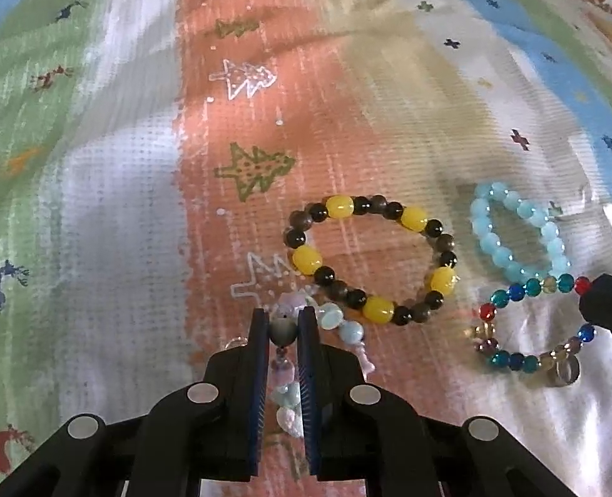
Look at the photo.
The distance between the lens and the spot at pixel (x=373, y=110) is 23.4 cm.
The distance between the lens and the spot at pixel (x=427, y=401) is 16.2 cm.
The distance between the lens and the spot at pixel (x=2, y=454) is 11.3 cm.
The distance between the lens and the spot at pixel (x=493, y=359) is 17.4 cm.
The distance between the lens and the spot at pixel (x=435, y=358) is 17.2 cm.
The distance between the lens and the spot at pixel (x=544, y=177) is 23.2 cm.
